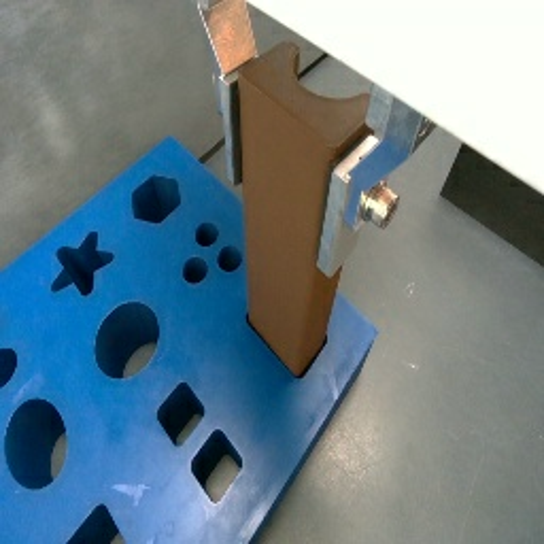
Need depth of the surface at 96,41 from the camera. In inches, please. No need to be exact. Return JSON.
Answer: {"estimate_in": 12}
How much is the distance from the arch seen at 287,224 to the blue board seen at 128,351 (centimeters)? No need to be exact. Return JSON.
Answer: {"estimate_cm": 18}
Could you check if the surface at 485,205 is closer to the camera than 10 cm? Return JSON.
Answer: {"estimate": false}
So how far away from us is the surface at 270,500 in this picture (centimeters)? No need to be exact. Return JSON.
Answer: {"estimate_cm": 18}
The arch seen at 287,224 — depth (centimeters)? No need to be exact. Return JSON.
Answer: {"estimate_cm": 14}
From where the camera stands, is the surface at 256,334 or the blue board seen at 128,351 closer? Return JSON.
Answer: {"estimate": "surface at 256,334"}
